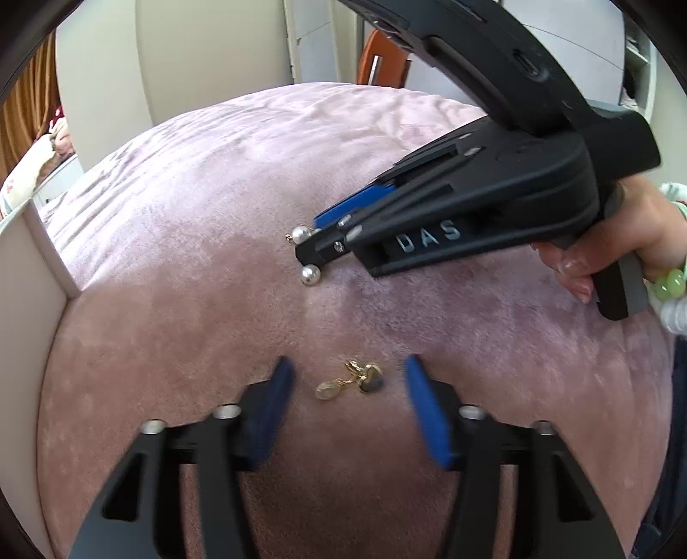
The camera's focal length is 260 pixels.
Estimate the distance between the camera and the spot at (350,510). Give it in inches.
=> 3.0
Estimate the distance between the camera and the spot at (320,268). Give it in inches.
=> 5.4
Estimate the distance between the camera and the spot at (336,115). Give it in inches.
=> 12.0
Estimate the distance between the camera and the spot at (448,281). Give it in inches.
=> 5.3
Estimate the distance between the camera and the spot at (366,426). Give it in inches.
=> 3.8
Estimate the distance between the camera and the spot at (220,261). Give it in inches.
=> 5.5
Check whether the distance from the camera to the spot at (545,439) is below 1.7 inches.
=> Nope.
